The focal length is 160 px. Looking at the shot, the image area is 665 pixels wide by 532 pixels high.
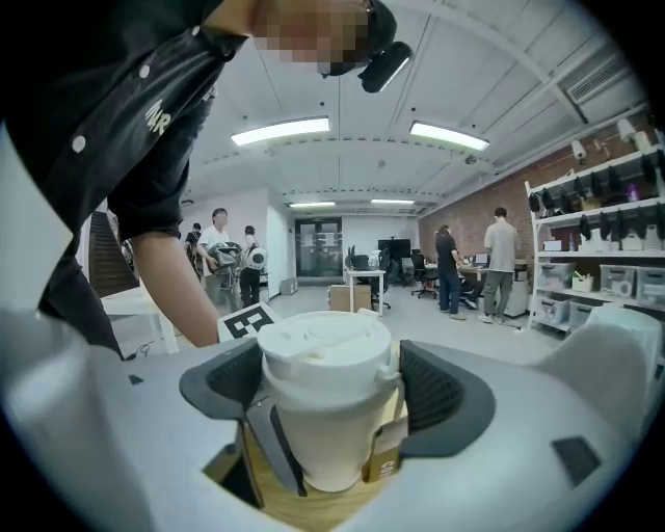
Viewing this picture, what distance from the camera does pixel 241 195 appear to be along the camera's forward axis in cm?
358.5

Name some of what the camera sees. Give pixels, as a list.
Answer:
- lid (326, 349)

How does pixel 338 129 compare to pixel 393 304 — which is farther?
pixel 393 304

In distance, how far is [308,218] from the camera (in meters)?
5.596

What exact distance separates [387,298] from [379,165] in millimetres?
3000

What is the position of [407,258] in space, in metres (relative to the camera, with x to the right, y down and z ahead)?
(2.803, -0.209, 5.382)

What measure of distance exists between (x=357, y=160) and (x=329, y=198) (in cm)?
172.3

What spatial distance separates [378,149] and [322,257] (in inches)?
154.23

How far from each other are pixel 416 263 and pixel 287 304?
3310 mm

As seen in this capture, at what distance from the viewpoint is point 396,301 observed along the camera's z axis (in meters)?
3.366

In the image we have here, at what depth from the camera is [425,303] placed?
307.7cm

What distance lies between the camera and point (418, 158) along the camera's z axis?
244.7 centimetres

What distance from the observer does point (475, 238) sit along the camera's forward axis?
2881 mm

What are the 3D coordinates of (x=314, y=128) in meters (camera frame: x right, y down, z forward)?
(-0.187, -1.559, 1.477)

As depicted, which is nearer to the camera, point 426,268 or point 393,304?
point 393,304

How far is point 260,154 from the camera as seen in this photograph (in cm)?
237.7

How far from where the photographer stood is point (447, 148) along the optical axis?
2.001 metres
